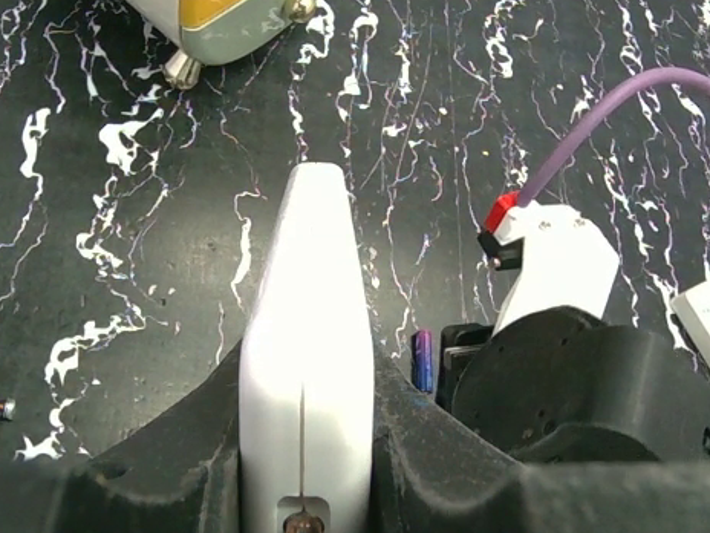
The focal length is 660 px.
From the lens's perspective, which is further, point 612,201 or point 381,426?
point 612,201

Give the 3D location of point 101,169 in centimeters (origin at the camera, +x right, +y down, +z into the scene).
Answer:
(-16.4, -6.3, 42.1)

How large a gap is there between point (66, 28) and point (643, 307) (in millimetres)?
486

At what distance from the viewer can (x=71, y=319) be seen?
378 mm

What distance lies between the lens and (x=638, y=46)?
68.0cm

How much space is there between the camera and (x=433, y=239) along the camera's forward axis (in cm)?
49.4

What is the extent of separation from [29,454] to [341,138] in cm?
29.9

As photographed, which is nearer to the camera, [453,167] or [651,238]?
[453,167]

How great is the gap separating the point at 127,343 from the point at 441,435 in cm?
33.1

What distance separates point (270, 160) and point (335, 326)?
39.5 centimetres

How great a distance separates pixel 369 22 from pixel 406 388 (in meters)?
0.504

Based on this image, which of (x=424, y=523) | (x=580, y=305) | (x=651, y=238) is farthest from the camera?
(x=651, y=238)

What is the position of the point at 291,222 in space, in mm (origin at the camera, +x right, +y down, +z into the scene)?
(-13, -9, 133)

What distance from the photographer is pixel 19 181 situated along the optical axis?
39.8 cm

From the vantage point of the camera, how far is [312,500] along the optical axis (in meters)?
0.083

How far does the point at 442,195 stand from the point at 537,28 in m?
0.234

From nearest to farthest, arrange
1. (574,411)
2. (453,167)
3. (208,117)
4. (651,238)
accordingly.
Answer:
(574,411) < (208,117) < (453,167) < (651,238)

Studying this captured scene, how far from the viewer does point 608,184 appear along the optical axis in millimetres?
584

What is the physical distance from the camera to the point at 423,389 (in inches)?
17.14

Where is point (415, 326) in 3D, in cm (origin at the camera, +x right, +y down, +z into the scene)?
(4.1, 4.2, 46.0)

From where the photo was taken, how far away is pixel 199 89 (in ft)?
1.544

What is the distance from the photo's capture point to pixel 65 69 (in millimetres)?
439
